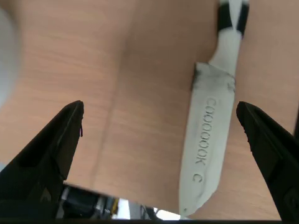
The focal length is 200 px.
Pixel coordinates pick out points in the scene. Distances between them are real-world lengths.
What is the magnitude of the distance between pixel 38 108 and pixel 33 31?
0.101m

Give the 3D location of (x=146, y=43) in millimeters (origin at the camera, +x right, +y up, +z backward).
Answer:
(-4, 84, -251)

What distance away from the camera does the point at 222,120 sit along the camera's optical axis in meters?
0.230

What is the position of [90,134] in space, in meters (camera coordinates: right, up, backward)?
(-0.071, -0.027, -0.243)

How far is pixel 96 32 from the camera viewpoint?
0.255 metres

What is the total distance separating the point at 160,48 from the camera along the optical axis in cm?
25.0

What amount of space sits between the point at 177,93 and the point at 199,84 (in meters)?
0.027

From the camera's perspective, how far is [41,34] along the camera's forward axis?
25.8cm

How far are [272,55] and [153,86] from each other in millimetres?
148

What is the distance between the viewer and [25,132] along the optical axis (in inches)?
9.68

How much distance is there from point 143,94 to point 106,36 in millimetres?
88

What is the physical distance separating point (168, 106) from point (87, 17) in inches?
6.02

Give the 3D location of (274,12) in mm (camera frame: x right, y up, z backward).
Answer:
(153, 122, -249)

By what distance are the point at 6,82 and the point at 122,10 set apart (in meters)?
0.165

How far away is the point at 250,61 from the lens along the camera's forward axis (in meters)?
0.246

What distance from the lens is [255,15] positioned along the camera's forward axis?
251mm

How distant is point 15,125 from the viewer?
247 mm

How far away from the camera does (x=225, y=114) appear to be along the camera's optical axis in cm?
23.1
